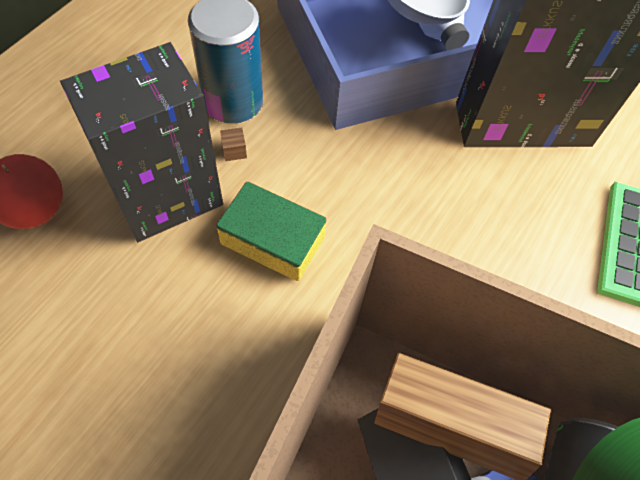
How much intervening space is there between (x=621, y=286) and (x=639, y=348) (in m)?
0.212

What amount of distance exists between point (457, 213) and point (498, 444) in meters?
0.277

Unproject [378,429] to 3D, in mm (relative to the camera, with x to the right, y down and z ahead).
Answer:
(44, 142, 453)

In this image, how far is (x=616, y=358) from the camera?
39.8 cm

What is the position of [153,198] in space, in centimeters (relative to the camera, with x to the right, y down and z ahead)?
(-14.8, -3.7, 53.6)

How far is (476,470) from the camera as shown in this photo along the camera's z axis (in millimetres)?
495

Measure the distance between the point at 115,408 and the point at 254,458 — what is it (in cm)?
12.5

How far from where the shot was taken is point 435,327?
481mm

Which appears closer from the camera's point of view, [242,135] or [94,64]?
[242,135]

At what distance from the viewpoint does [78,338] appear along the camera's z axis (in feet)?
1.755

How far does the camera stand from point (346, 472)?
0.490m

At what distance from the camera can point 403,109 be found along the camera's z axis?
0.669m

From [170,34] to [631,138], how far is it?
0.541 metres

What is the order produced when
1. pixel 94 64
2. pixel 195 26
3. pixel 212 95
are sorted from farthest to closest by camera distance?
pixel 94 64, pixel 212 95, pixel 195 26

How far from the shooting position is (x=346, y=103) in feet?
2.043

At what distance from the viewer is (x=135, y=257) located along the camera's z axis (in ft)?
1.885

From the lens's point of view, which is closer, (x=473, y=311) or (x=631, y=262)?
(x=473, y=311)
